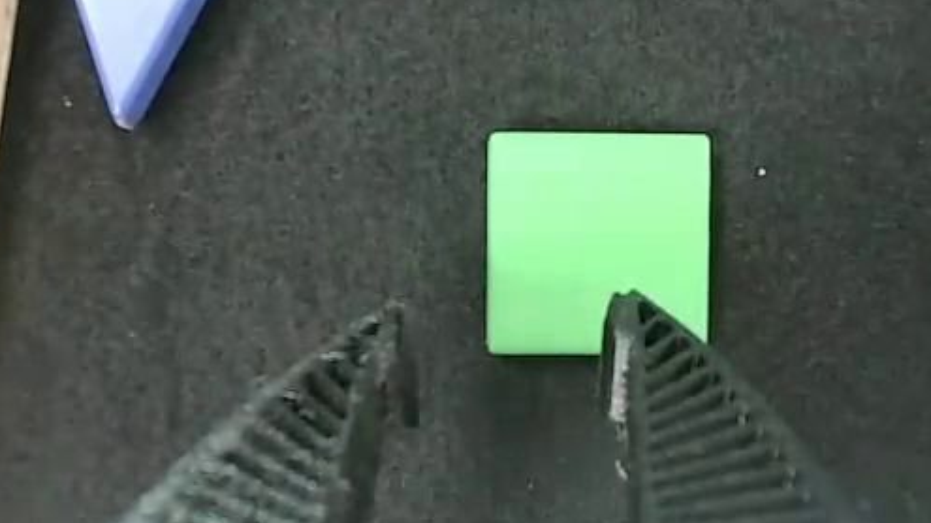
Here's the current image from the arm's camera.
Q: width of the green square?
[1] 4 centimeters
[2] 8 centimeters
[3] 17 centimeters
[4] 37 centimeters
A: 1
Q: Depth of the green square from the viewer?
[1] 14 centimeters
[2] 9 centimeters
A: 1
